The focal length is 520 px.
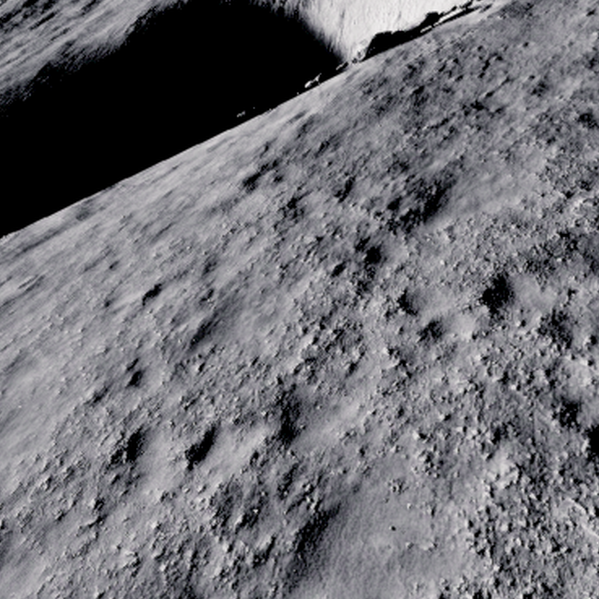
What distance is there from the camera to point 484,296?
6.93 metres

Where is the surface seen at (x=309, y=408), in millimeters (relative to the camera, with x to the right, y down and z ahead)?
(83, 1326, 6301)

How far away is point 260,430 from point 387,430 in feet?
4.89

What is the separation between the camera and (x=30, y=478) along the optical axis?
6691 mm

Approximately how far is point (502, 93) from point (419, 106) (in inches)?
63.9

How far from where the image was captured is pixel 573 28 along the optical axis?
1249 centimetres

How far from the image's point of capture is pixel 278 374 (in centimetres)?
690

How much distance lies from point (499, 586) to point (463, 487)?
0.90 meters

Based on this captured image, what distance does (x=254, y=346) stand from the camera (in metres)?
7.47

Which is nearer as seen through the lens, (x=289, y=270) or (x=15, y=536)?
(x=15, y=536)

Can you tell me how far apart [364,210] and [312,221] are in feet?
3.06

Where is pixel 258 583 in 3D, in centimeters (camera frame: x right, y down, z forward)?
(-40, 271, 480)

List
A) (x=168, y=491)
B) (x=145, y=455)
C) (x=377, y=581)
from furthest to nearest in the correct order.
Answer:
(x=145, y=455), (x=168, y=491), (x=377, y=581)

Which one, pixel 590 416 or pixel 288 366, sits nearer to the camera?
pixel 590 416

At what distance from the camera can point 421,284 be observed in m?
7.45

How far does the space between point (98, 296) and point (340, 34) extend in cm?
7562

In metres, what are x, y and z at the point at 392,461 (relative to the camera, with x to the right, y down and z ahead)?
(0.91, 1.68, 5.46)

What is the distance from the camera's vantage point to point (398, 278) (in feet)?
25.3

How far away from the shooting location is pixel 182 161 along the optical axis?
50.7 feet

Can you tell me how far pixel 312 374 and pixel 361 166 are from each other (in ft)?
17.9

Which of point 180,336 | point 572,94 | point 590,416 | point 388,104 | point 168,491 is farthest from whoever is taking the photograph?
point 388,104

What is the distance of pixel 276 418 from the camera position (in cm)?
632

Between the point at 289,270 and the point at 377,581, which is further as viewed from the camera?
the point at 289,270
